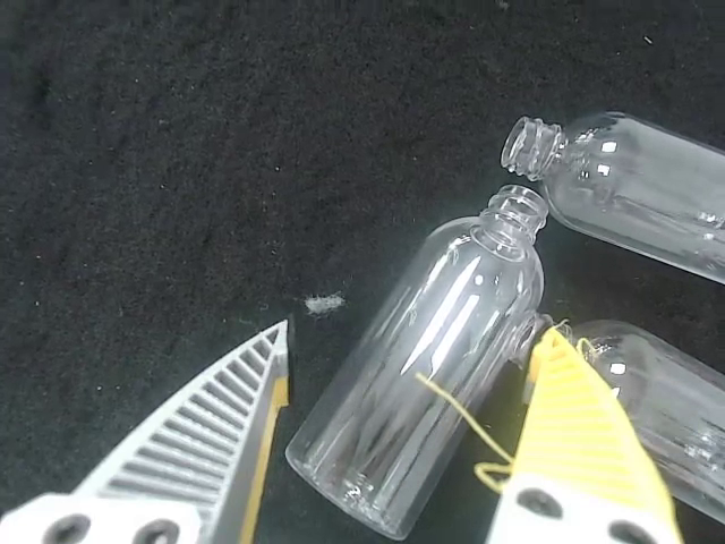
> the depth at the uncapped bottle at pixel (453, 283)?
0.15 m
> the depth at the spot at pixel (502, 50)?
0.21 m
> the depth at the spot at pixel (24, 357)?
0.17 m
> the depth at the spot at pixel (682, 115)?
0.22 m
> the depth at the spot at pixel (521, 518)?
0.07 m
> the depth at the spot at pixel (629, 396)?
0.16 m
